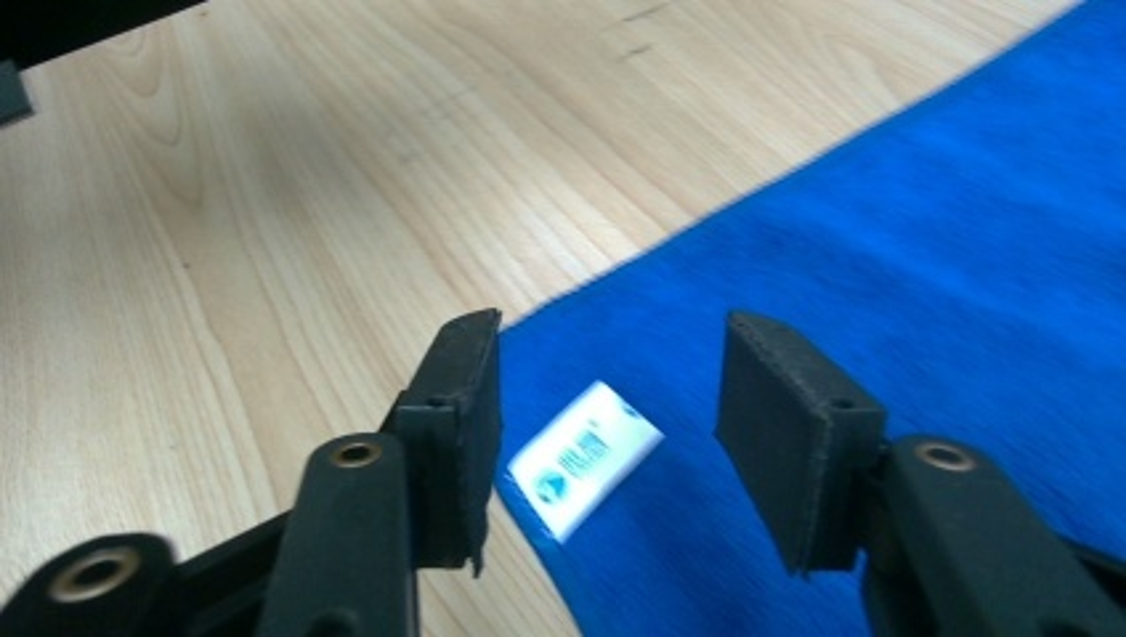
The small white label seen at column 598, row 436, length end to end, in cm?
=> Approximately 3.5 cm
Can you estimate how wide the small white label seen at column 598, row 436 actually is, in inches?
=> Approximately 0.9 in
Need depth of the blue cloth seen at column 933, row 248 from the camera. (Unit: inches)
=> Approximately 6.6 in
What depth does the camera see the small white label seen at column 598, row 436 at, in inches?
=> Approximately 5.7 in
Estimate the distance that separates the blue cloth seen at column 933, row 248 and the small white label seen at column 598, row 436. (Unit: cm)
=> Approximately 11.3 cm
